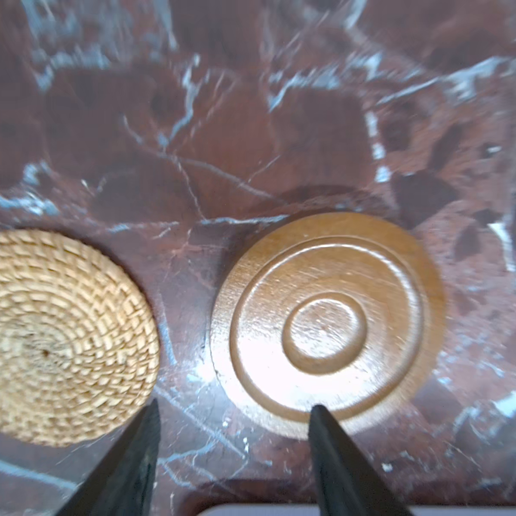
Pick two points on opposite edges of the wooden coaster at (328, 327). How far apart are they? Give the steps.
Actual size: about 10.6 cm
Edges: (211, 338), (444, 310)
Apparent size = sqrt((444 - 211)^2 + (338 - 310)^2) = 235 px
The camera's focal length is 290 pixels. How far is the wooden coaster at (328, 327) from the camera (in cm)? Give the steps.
Depth = focal length * actual size / apparent size = 290 * 10.6 / 235 = 13.1 cm
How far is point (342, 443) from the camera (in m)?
0.07
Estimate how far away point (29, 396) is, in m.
0.14
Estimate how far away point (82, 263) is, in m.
0.13
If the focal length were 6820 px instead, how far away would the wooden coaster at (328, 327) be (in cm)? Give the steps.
Depth = focal length * actual size / apparent size = 6820 * 10.6 / 235 = 307.6 cm
